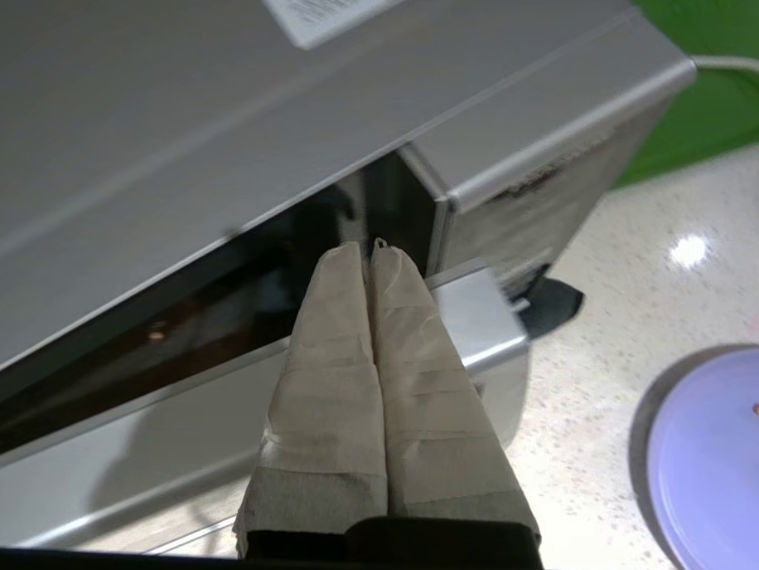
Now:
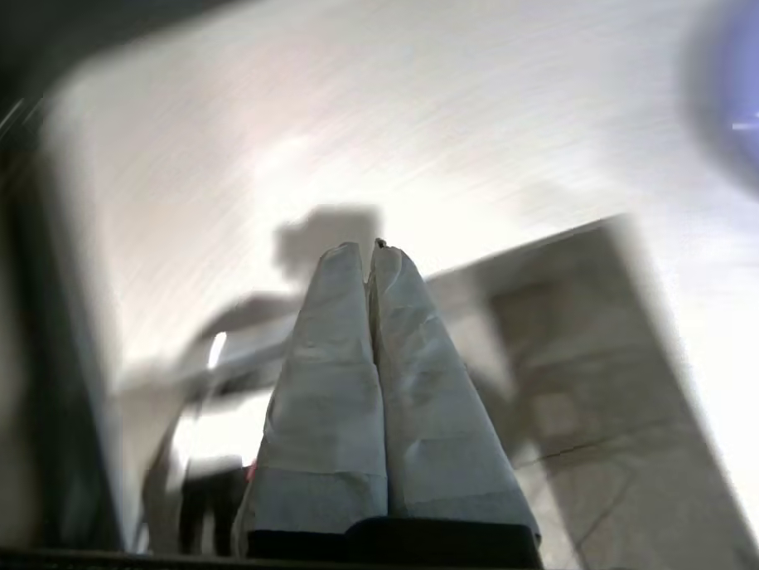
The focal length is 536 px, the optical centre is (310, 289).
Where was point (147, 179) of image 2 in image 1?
out of view
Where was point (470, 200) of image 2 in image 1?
out of view
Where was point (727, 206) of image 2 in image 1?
out of view
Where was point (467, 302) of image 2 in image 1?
out of view
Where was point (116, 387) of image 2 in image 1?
out of view
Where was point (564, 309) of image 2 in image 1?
out of view
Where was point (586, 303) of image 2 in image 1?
out of view
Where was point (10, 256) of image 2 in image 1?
out of view
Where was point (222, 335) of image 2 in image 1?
out of view
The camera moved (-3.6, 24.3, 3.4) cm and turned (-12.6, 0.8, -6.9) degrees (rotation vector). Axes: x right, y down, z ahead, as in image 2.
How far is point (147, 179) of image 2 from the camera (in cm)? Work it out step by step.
In image 1: out of view, so can't triangulate
Estimated depth ≈ 39.8 cm
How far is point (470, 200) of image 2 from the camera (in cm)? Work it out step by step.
In image 1: out of view, so can't triangulate
Estimated depth ≈ 37.2 cm
